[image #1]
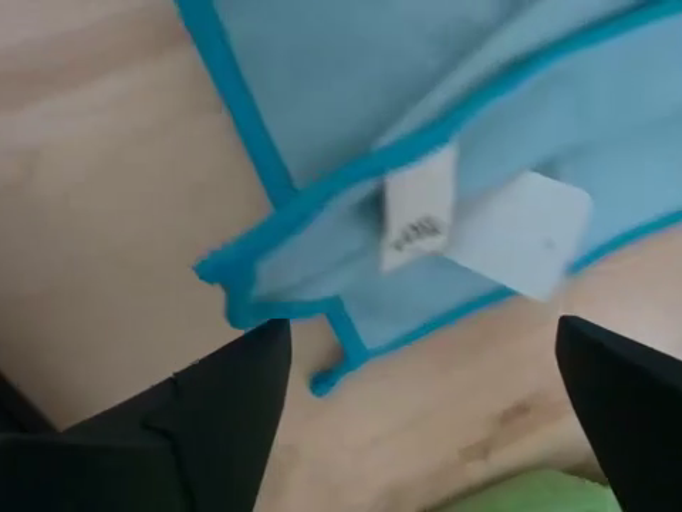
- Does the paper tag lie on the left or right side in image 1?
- right
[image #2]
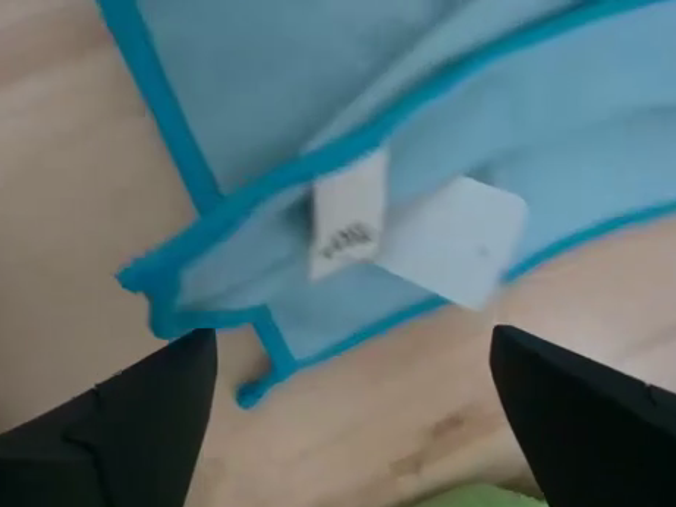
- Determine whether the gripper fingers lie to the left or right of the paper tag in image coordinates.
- left
